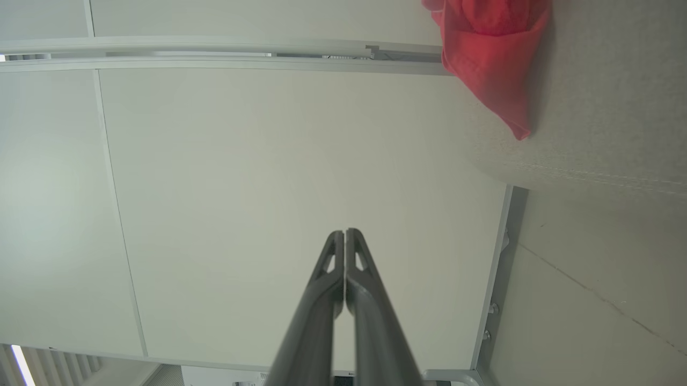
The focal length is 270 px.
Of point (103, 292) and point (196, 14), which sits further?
point (103, 292)

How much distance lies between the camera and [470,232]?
797 mm

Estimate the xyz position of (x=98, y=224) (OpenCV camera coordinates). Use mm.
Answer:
(-777, 35, 820)

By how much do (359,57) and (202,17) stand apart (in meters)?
0.427

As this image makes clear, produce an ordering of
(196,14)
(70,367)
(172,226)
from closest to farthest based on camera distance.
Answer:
1. (196,14)
2. (172,226)
3. (70,367)

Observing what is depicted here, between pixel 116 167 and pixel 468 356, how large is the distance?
4.224 ft

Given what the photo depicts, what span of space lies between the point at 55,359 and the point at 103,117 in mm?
1110

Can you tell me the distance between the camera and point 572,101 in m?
0.202

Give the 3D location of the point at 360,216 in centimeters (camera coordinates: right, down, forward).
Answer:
(5.6, 0.9, 79.4)

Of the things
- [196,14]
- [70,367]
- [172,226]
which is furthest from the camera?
[70,367]

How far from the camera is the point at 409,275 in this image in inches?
32.82

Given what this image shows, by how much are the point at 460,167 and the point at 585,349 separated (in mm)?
514

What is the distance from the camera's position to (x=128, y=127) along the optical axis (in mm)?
748

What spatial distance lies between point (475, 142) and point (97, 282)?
1.184 meters

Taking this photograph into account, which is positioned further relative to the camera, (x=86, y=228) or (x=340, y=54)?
(x=86, y=228)

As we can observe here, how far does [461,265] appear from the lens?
32.38 inches

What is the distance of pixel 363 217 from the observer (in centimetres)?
79.5

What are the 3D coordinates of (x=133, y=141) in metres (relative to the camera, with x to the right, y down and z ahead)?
(-0.608, -0.211, 0.757)

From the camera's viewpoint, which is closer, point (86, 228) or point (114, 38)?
point (114, 38)

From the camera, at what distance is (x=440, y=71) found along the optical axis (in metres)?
0.691

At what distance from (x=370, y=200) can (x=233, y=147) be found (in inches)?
16.70

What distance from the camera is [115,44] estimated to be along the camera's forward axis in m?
0.683

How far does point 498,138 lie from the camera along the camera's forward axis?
32.0cm
